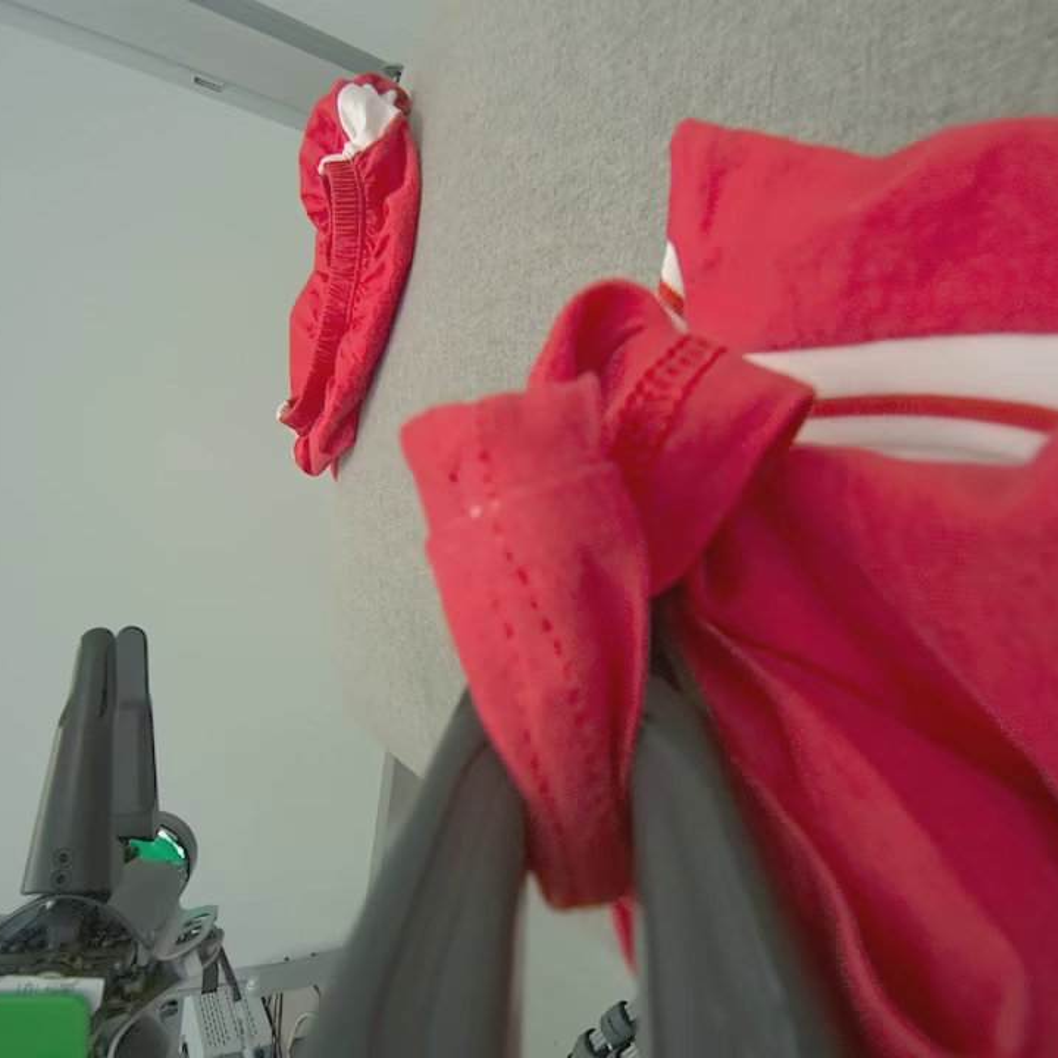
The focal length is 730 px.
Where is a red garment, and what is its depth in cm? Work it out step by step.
Location: (360, 181)
Edges: (338, 459), (367, 74)
Size in the image = sqrt((367 - 338)^2 + (459 - 74)^2) = 386 px
Real size ≈ 23.4 cm
Distance from the camera = focal length * real size / size in the image = 730 * 23.4 / 386 = 44.3 cm
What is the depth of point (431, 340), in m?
0.37
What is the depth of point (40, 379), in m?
0.89
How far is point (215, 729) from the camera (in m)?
0.99
